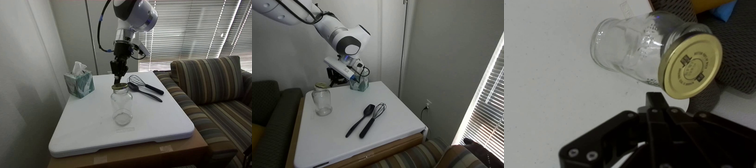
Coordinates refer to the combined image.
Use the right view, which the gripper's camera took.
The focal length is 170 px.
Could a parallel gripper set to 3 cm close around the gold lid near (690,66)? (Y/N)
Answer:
N
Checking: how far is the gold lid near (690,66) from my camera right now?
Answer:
Roughly 15.5 cm from the viewpoint.
